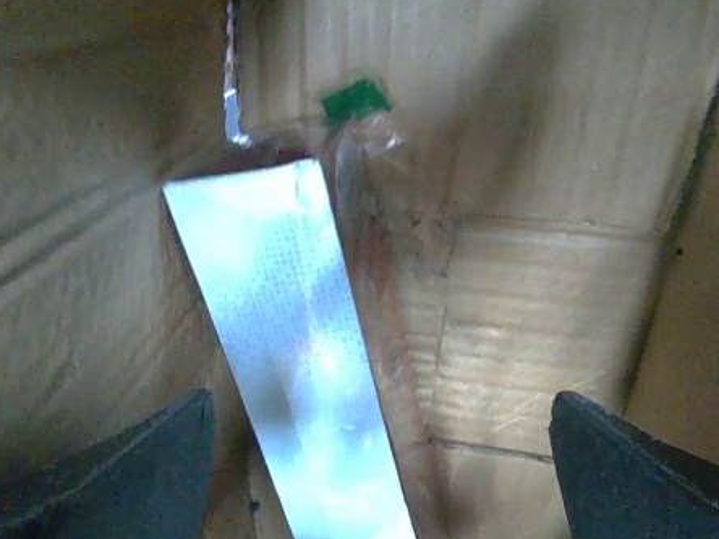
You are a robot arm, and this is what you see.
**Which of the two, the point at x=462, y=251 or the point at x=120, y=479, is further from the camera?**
point at x=462, y=251

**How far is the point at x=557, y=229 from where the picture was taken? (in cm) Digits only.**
20.9

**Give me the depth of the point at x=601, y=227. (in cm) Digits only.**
20.6

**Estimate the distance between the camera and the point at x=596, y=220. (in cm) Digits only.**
20.6

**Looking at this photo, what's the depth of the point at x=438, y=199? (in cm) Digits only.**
21.0

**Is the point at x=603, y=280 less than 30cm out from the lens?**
yes

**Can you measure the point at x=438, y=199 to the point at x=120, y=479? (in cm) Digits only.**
14.1

